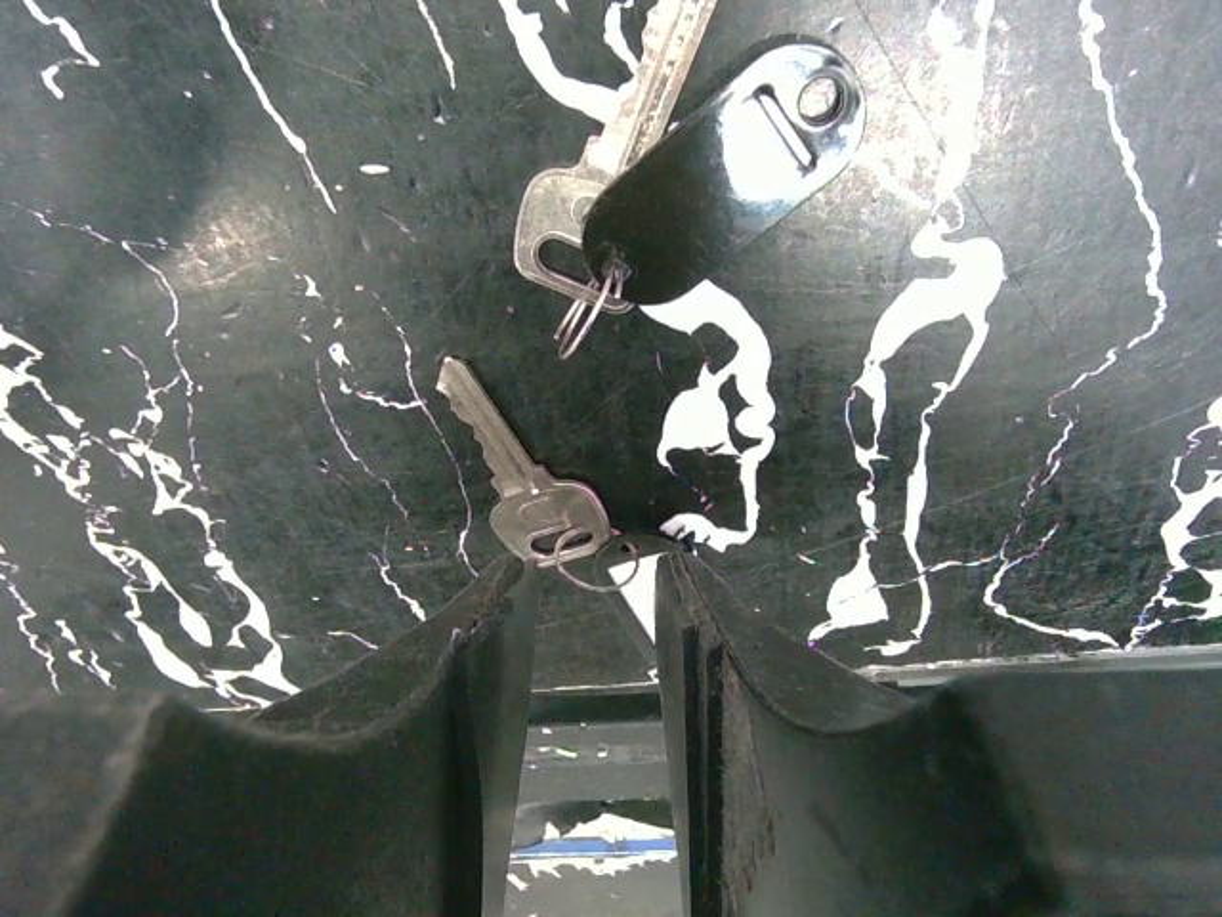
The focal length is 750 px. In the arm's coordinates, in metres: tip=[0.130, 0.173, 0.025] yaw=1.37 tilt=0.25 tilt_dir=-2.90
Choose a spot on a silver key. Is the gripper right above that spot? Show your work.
Silver key: pixel (541, 511)
Spot straight below the gripper: (578, 511)
Error right in the image ≈ -0.008 m
Error up in the image ≈ -0.001 m
Image right, in the arm's axes = (cos(yaw), sin(yaw)) = (cos(1.37), sin(1.37)) = (0.199, 0.980)
Image up, in the arm's axes = (-sin(yaw), cos(yaw)) = (-0.980, 0.199)
Move = error right × image right + error up × image up = -0.008 × (0.199, 0.980) + (-0.001) × (-0.980, 0.199) = (-0.001, -0.008) m
Target = tip + move = (0.130, 0.173) + (-0.001, -0.008) = (0.129, 0.165) m
Length of the move = √((-0.001)² + (-0.008)²) = 0.008 m
Lined up (within 0.02 m)? 0.008 < 0.02, so yes
